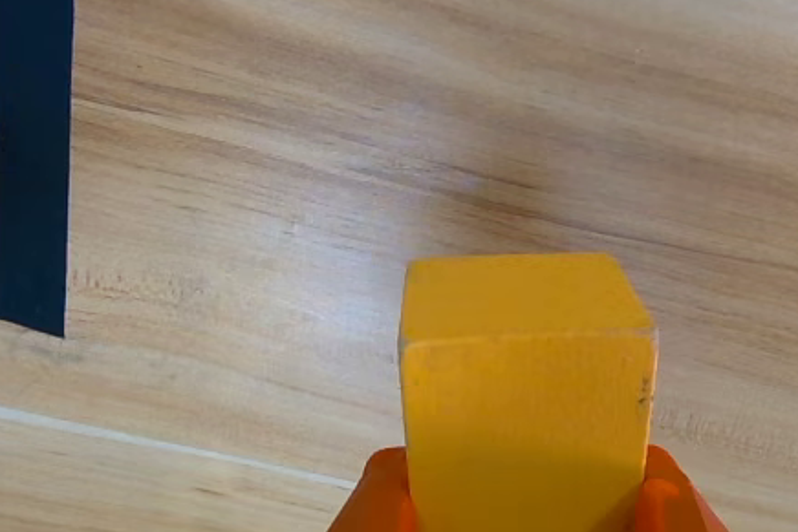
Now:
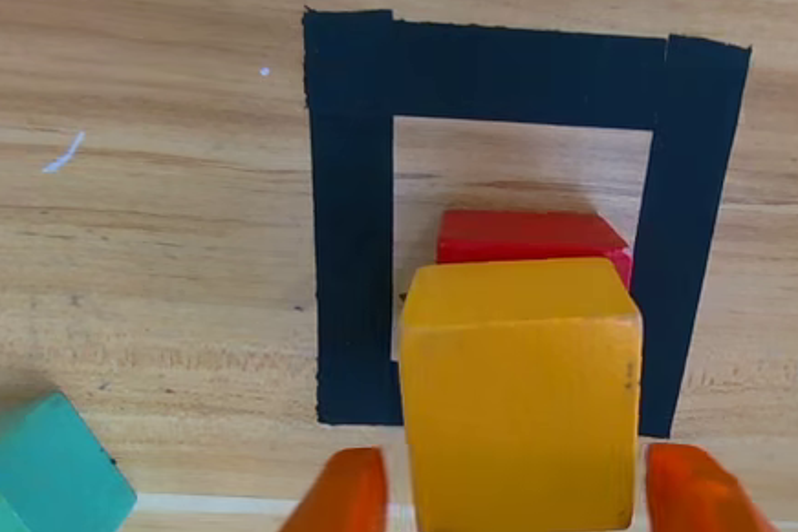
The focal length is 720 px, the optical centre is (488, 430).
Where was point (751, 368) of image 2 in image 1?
[135, 277]
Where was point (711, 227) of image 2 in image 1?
[67, 121]
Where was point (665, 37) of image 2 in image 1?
out of view
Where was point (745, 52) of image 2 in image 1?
out of view
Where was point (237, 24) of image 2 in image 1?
out of view
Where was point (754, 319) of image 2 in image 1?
[129, 226]
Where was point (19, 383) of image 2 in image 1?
out of view
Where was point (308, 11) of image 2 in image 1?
out of view
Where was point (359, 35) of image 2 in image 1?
out of view
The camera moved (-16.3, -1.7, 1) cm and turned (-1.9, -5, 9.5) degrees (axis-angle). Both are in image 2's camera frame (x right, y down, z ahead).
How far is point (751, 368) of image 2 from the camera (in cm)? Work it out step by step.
Match in image 1: (135, 277)
Lens distortion: small
Corrected for the turn = (135, 277) rotated by (1.9, 5, -9.5) degrees = (186, 312)
Shift in x = 186 - 751 = -565 px
Pixels from centre = 186 - 488 = -302 px
Depth = (focal length · move right - pixels from centre · move ahead) / shift = (720 · (-16.3) - (-302) · 1) / (-565) = (-11736 - (-302)) / (-565) = -11434 / (-565) = 20.2 cm
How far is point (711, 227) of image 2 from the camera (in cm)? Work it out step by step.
Match in image 1: (67, 121)
Lens distortion: small
Corrected for the turn = (67, 121) rotated by (1.9, 5, -9.5) degrees = (98, 175)
Shift in x = 98 - 711 = -613 px
Pixels from centre = 98 - 488 = -390 px
Depth = (focal length · move right - pixels from centre · move ahead) / shift = (720 · (-16.3) - (-390) · 1) / (-613) = (-11736 - (-390)) / (-613) = -11346 / (-613) = 18.5 cm
